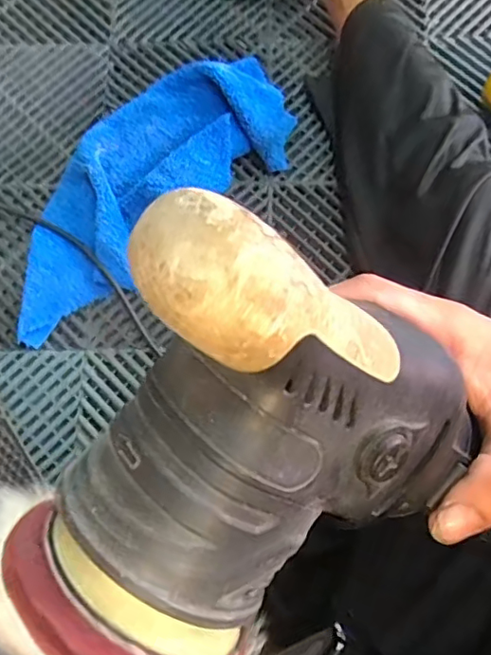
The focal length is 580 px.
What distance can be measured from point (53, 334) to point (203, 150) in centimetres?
26.1

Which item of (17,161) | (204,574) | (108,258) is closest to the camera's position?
(204,574)

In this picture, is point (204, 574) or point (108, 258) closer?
point (204, 574)

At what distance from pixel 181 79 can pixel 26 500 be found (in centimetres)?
58.7

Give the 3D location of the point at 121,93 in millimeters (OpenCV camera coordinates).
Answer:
(-144, -278, 725)

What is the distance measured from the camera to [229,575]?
0.161 meters

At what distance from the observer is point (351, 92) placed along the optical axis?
59.4 cm

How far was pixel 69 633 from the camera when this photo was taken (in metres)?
0.157

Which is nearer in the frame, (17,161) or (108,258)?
(108,258)

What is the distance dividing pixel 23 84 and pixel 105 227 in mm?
249

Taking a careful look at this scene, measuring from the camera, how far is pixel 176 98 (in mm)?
682

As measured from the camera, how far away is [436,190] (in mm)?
547

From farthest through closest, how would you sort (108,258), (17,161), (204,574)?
(17,161) → (108,258) → (204,574)

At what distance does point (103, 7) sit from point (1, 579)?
761 millimetres

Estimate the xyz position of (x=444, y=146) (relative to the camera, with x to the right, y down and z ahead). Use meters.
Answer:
(0.197, -0.174, 0.558)

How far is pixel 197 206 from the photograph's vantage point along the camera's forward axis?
0.143 meters

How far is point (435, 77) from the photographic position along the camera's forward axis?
0.595 m

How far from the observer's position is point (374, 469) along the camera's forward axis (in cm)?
17.1

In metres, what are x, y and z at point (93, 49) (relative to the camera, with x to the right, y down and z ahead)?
(-0.183, -0.339, 0.748)

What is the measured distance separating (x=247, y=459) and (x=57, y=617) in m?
0.068

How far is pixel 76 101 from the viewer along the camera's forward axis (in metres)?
0.731

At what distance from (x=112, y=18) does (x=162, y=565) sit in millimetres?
760
